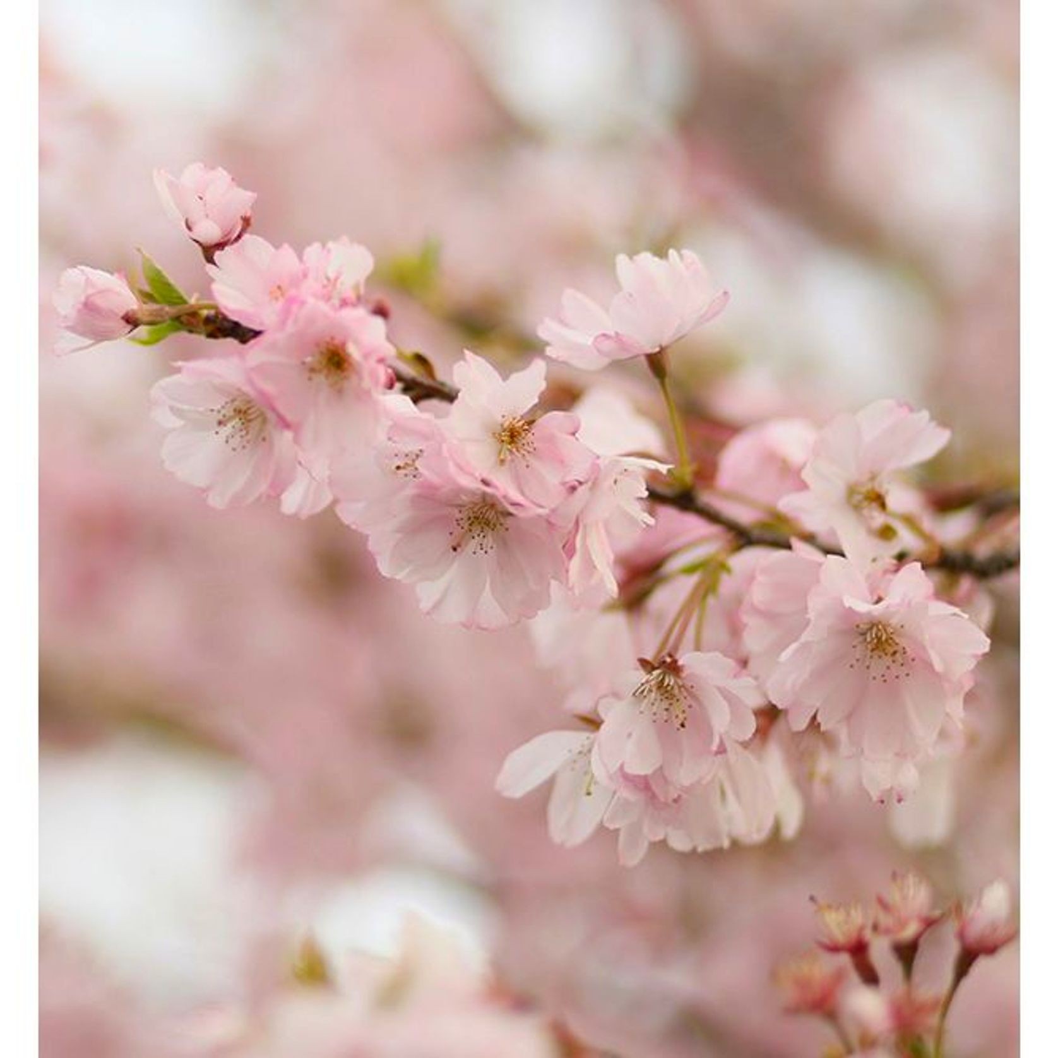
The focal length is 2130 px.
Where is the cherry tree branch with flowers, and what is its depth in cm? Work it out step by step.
Pixel: (588, 527)
Endpoints: (77, 267), (959, 719)
Span in pixels = sqrt((959 - 77)**2 + (719 - 267)**2) = 991 px
Real span ~ 16.6 cm
Depth = focal length * real span / span in pixels = 2130 * 16.6 / 991 = 35.7 cm
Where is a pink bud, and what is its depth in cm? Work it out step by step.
Pixel: (206, 204)
Endpoints: (154, 172), (245, 228)
Span in pixels = sqrt((245 - 154)**2 + (228 - 172)**2) = 107 px
Real span ~ 1.7 cm
Depth = focal length * real span / span in pixels = 2130 * 1.7 / 107 = 33.8 cm
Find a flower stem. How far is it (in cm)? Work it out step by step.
Pixel: (674, 421)
Endpoints: (657, 351), (689, 488)
Span in pixels = sqrt((689 - 657)**2 + (488 - 351)**2) = 141 px
Real span ~ 2.4 cm
Depth = focal length * real span / span in pixels = 2130 * 2.4 / 141 = 36.3 cm
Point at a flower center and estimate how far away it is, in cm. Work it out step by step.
Pixel: (665, 694)
Endpoints: (661, 659), (670, 723)
Span in pixels = sqrt((670 - 661)**2 + (723 - 659)**2) = 65 px
Real span ~ 1.1 cm
Depth = focal length * real span / span in pixels = 2130 * 1.1 / 65 = 36.0 cm
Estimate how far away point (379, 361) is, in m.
0.334
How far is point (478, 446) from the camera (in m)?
0.335
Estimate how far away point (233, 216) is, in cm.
34.0
